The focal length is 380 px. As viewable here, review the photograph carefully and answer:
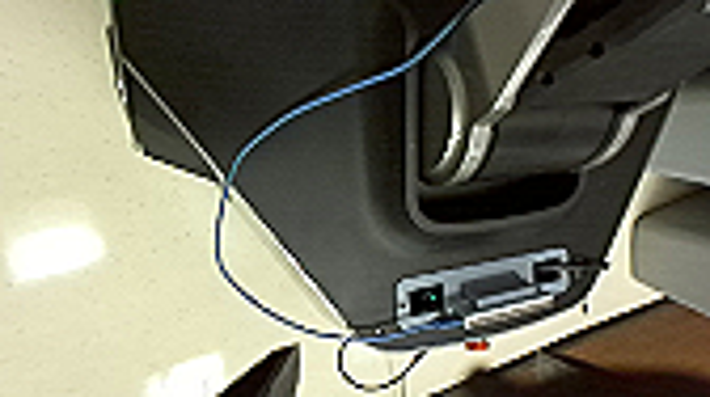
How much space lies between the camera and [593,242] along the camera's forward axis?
1.520 ft

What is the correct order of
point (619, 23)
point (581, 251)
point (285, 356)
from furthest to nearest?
1. point (581, 251)
2. point (619, 23)
3. point (285, 356)

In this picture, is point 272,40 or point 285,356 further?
point 272,40

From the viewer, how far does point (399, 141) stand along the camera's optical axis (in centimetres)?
33.8

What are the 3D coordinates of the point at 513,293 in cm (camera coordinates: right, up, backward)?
(16.4, -9.9, -39.6)

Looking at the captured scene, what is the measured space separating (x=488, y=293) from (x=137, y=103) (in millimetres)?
371

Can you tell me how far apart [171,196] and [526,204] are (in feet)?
1.73

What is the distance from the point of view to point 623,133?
0.34 m

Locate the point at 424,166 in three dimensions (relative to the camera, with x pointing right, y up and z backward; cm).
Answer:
(6.0, 2.7, -32.9)

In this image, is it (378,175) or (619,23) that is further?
(378,175)

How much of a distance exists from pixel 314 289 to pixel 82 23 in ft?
1.67

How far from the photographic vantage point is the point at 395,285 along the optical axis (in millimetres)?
379

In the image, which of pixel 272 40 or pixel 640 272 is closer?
pixel 272 40

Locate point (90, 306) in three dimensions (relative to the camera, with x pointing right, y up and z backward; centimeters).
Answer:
(-43.3, -17.7, -62.7)

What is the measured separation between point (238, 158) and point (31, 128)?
0.44 meters

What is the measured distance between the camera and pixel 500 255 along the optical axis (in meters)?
0.42

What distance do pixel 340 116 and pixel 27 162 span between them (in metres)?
0.51

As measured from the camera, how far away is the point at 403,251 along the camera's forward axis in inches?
14.60

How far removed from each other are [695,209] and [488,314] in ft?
3.00

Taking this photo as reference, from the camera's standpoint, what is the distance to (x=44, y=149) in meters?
0.56

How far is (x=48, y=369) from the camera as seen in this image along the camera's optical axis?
63.0cm

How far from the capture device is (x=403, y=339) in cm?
38.8

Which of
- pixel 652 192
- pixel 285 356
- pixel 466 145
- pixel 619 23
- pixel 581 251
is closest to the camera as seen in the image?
pixel 285 356
